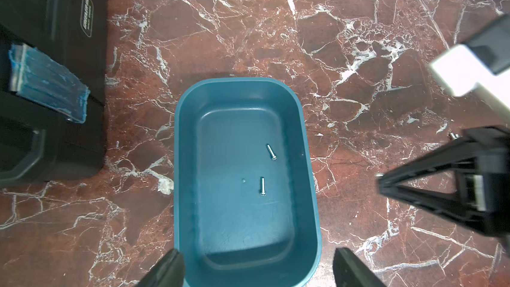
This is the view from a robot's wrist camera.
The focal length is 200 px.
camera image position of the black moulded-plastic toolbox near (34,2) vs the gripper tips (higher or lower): Higher.
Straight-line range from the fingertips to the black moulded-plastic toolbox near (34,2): 29.7 centimetres.
